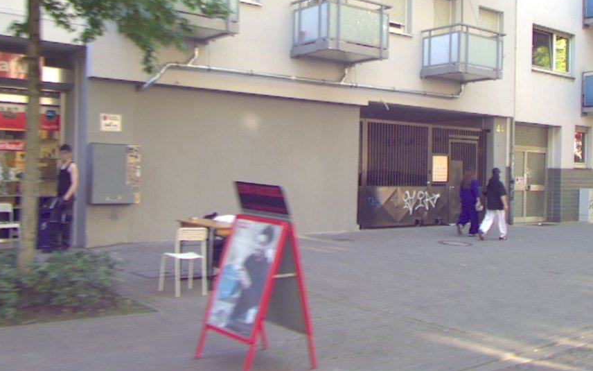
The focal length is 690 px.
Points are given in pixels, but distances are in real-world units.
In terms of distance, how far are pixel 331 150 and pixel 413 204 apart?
3.31 metres

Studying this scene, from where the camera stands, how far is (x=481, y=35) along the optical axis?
16744 millimetres

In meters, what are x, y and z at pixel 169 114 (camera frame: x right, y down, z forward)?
(-2.43, -1.31, 13.01)

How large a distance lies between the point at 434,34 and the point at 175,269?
10.0m

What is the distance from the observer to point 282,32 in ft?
47.1

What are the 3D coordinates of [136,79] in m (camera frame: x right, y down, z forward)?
(-2.94, -1.88, 12.53)

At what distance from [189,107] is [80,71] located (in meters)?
2.16

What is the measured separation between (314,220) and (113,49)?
5815mm

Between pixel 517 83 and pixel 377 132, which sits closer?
pixel 517 83

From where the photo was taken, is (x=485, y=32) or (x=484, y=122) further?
(x=484, y=122)

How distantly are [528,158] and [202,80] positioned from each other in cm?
1209

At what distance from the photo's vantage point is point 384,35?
572 inches

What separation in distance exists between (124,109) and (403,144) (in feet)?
41.0

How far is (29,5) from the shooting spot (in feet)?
22.7

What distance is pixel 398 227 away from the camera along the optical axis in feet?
54.8

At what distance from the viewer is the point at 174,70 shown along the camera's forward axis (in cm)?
1277

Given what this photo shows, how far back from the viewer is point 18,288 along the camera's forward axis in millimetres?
7102

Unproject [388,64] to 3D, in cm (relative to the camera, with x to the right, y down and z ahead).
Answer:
(217, -277, 1640)

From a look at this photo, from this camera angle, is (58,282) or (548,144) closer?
(58,282)

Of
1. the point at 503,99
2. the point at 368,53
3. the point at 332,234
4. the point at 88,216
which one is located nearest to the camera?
the point at 88,216

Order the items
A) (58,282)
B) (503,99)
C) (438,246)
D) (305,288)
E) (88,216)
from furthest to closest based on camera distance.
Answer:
(503,99) → (438,246) → (88,216) → (305,288) → (58,282)

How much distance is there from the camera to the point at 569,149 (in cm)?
2207

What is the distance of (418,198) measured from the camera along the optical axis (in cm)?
1777
